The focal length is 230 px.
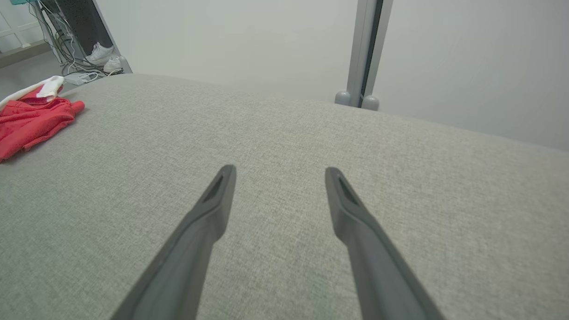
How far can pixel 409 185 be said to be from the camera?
0.611 ft

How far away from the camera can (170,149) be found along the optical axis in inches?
9.34

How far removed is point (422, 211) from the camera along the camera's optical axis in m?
0.166

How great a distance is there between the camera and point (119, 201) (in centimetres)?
18.8

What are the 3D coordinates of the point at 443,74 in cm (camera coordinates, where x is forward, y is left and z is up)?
(46.4, -32.8, 17.7)

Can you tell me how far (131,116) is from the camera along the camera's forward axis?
0.301 meters

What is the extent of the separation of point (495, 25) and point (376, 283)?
53.7 cm

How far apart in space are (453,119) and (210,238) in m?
0.603

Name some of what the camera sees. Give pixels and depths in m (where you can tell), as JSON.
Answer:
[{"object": "grey fabric-covered counter", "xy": [275, 130], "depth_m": 0.256}, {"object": "pale wall", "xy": [474, 56], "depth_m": 0.420}, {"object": "garment", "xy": [24, 122]}, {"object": "grey upright post", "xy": [366, 47], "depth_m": 0.509}]

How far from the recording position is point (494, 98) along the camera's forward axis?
444 mm

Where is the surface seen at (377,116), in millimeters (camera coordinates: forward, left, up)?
(287, -117, 55)

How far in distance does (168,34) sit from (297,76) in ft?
1.630

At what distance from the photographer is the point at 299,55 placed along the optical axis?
0.588m

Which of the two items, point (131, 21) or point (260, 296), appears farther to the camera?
point (131, 21)

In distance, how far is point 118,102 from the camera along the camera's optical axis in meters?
0.345

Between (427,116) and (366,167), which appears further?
(427,116)

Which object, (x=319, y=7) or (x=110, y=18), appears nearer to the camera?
(x=319, y=7)

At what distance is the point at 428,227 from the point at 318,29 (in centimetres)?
51.3
